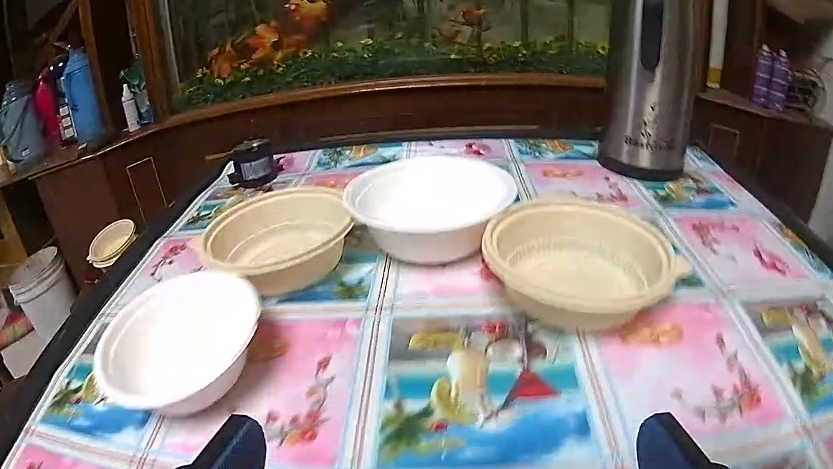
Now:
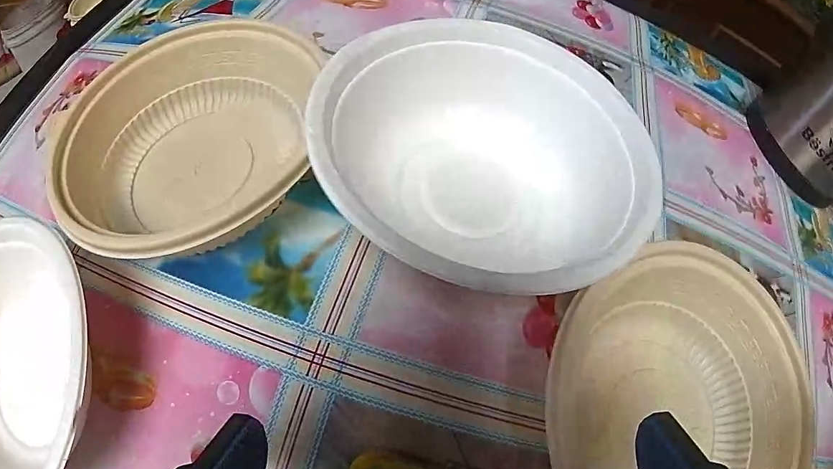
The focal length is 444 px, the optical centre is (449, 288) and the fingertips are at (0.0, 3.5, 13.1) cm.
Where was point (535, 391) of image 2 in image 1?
[498, 293]
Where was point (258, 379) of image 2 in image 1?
[349, 324]
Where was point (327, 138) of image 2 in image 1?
[358, 209]
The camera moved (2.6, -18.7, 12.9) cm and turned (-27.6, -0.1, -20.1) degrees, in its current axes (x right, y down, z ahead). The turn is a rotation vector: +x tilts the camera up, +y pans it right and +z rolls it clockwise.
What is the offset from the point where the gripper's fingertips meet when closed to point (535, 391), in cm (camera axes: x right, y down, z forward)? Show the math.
Same point in image 1: (498, 293)
Lens distortion: small
Without the rotation = (498, 293) rotated by (27.6, 0.1, 20.1) degrees = (539, 87)
Shift in y = 87 − 391 = -304 px
Pixels from centre = 87 − 288 = -201 px
Depth = (focal length × move down − pixels from centre × move ahead) / shift = (444 × (-18.7) − (-201) × 12.9) / (-304) = (-8302.8 − (-2592.9)) / (-304) = -5709.9 / (-304) = 18.8 cm
Right of the camera ≈ 3.7 cm
Down from the camera ≈ 4.5 cm
From the fingertips = (right, down, depth) − fingertips = (3.7, 4.5, 18.8) − (0.0, 3.5, 13.1) = (3.7, 1.0, 5.7) cm
Would the fingertips close on that exact spot? no
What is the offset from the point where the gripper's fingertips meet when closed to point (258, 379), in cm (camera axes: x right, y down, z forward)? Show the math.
Same point in image 1: (349, 324)
Lens distortion: noticeable, but triangulation still works here
Without the rotation = (349, 324) rotated by (27.6, 0.1, 20.1) degrees = (373, 62)
Shift in y = 62 − 379 = -317 px
Pixels from centre = 62 − 288 = -226 px
Depth = (focal length × move down − pixels from centre × move ahead) / shift = (444 × (-18.7) − (-226) × 12.9) / (-317) = (-8302.8 − (-2915.4)) / (-317) = -5387.4 / (-317) = 17.0 cm
Right of the camera ≈ -8.0 cm
Down from the camera ≈ 3.8 cm
From the fingertips = (right, down, depth) − fingertips = (-8.0, 3.8, 17.0) − (0.0, 3.5, 13.1) = (-8.0, 0.3, 3.9) cm
Would the fingertips close on that exact spot? no
